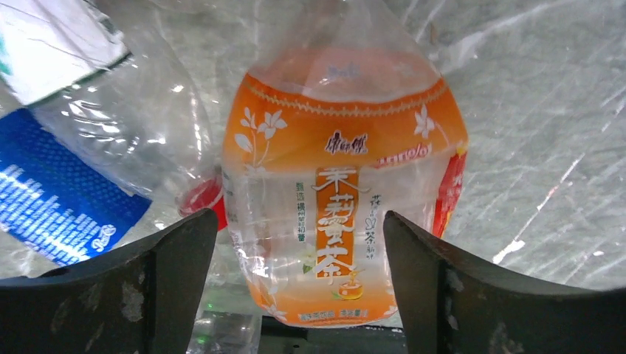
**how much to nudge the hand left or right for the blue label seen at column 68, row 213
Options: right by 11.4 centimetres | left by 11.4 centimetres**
left by 11.4 centimetres

